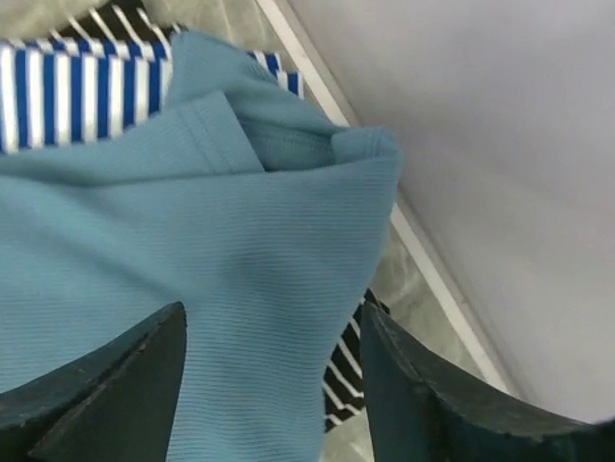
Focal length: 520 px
What's the distance from my viewpoint to the teal cloth located at (122, 282)? In inches, please. Leave out the unit.
Answer:
7.0
The spot at pixel (397, 39) is less than 5 inches from camera, true? Write 1 for yes and 0 for no.
Answer:
0
Roughly how far is the spot at pixel (397, 39) from the teal cloth located at (122, 282) in the actual scene? In inches, please. Leave out the unit.
Answer:
6.4
The spot at pixel (464, 362) and the spot at pixel (124, 89): distance? In inches, please. Leave out the unit.
Answer:
8.6
Guess how far the spot at pixel (464, 362) is from the lens. In inches, please. Leave out the unit.
Answer:
11.2
Camera-to-spot at pixel (124, 89) range? In inches, please. Leave out the unit.
Answer:
7.7
